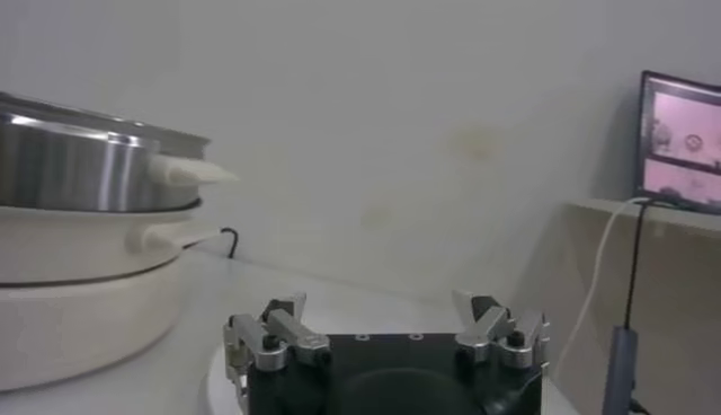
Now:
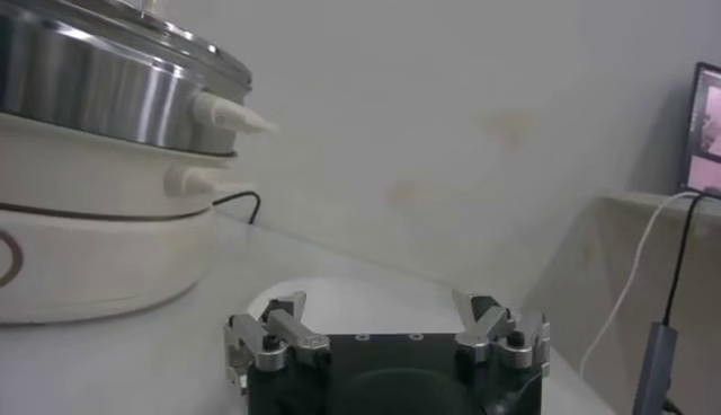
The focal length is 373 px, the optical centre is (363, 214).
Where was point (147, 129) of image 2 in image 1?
[107, 197]
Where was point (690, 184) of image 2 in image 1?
[645, 186]
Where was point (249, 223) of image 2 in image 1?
[229, 258]
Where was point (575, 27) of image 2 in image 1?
[525, 46]
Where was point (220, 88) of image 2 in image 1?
[176, 148]
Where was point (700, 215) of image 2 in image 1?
[650, 221]
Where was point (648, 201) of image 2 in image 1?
[605, 207]
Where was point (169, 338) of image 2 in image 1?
[142, 389]
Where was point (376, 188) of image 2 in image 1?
[350, 213]
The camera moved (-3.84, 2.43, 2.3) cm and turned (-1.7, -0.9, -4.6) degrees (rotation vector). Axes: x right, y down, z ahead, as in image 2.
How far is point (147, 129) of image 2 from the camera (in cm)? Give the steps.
Same point in image 1: (107, 197)
Lens distortion: small
Corrected for the turn = (107, 197) rotated by (1.7, 0.9, 4.6) degrees = (117, 166)
Shift in y = 166 - 129 = 37 px
Pixels from centre = 166 - 214 = -48 px
Depth = (focal length * move down - pixels from centre * move ahead) / shift = (373 * 2.43 - (-48) * 2.3) / 37 = (906.39 - (-110.4)) / 37 = 1016.79 / 37 = 27.5 cm
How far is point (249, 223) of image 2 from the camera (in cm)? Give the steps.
Same point in image 1: (229, 258)
Lens distortion: small
Corrected for the turn = (229, 258) rotated by (1.7, 0.9, 4.6) degrees = (233, 236)
Shift in x = 233 - 249 = -16 px
Pixels from centre = 233 - 363 = -130 px
Depth = (focal length * move right - pixels from centre * move ahead) / shift = (373 * (-3.84) - (-130) * 2.3) / (-16) = (-1432.32 - (-299)) / (-16) = -1133.32 / (-16) = 70.8 cm
